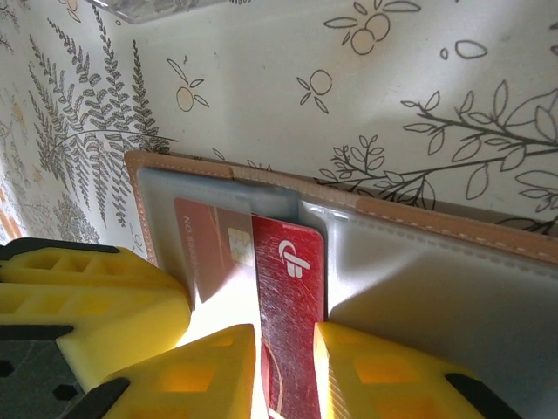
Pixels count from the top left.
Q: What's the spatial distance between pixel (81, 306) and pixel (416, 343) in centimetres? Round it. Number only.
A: 10
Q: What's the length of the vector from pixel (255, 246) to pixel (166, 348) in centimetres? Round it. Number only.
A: 5
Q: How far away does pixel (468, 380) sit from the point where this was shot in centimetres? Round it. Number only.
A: 6
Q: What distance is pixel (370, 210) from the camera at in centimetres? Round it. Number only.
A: 7
